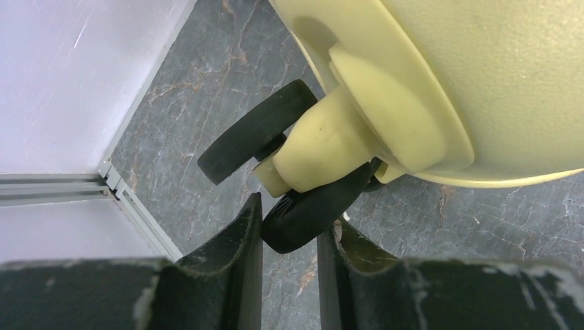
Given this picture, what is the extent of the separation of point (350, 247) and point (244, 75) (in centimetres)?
30.3

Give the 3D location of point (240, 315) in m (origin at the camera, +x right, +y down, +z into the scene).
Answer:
(-0.012, 0.032, 0.064)

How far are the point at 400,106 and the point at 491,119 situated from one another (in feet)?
0.067

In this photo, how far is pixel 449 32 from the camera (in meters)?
0.061

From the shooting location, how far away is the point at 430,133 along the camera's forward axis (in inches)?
3.04

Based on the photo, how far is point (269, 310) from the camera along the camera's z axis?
1.074ft

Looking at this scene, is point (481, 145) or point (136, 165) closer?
point (481, 145)

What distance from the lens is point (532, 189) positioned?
23.5 cm

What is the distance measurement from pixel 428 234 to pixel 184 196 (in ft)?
0.942

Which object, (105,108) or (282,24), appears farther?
(105,108)

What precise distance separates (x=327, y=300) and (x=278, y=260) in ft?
0.786

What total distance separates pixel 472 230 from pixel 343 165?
212 millimetres

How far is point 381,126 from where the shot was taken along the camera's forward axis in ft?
0.259

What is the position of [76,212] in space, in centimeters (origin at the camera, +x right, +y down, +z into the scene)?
(-32.3, 6.7, 43.2)

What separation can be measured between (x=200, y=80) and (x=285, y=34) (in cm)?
12.4

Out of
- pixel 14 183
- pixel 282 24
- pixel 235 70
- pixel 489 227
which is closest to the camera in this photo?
pixel 489 227

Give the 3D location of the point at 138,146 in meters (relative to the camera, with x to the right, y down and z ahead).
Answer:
(-0.223, -0.028, 0.417)

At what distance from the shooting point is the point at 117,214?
46.4 cm

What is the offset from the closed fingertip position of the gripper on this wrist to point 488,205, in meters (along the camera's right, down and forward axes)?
(0.163, 0.014, 0.098)

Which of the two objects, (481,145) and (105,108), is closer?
(481,145)

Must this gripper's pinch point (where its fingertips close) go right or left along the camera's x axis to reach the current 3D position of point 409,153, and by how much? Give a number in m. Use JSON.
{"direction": "right", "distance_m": 0.033}

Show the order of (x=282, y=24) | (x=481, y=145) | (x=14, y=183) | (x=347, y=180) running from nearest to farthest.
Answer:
(x=481, y=145), (x=347, y=180), (x=282, y=24), (x=14, y=183)

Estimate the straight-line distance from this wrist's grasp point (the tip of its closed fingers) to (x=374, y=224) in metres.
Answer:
0.159

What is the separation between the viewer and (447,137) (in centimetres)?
7.6

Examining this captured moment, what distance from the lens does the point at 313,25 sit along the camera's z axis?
7.6 centimetres

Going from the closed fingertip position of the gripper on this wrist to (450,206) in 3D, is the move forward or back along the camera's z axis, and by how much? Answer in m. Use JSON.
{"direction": "forward", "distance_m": 0.109}

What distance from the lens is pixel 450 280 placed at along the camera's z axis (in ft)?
0.109
